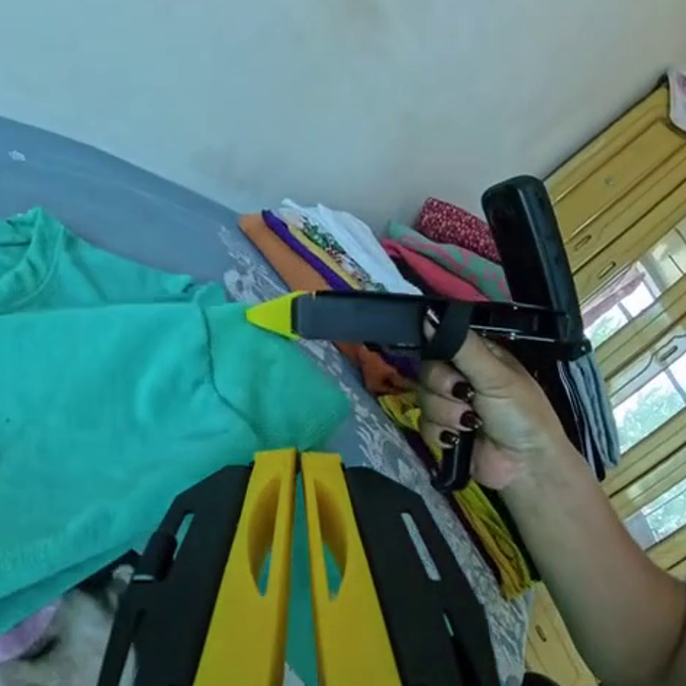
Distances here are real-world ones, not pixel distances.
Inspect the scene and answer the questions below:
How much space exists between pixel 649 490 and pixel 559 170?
4.680ft

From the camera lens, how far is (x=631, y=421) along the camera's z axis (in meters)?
1.473

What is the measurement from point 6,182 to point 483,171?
5.004ft

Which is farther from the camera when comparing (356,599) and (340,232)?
(340,232)

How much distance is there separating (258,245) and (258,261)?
4.5 cm

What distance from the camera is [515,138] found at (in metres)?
1.462

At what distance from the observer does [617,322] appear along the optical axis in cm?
155.1

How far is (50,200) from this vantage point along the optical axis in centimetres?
44.2

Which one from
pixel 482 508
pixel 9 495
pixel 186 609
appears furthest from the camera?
pixel 482 508

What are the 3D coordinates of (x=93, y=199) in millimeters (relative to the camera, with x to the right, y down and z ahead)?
(-346, -231, 525)

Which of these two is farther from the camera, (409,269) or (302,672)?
(409,269)

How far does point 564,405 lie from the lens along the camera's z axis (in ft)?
3.475

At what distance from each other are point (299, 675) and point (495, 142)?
65.32 inches

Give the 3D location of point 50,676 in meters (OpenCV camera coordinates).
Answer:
(-0.153, 0.160, 0.124)

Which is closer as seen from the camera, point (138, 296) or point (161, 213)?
point (138, 296)

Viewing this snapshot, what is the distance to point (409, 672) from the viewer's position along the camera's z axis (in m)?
0.053

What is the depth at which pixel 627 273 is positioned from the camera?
5.071 ft

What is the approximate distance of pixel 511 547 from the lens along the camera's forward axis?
2.035ft

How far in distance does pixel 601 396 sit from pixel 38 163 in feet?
4.365

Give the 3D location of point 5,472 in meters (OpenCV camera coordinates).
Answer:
(-0.200, 0.062, 0.181)

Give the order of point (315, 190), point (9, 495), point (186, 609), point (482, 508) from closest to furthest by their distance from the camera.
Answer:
point (186, 609) < point (9, 495) < point (482, 508) < point (315, 190)

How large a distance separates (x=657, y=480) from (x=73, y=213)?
1.987 metres

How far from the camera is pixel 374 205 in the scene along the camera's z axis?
1326 millimetres
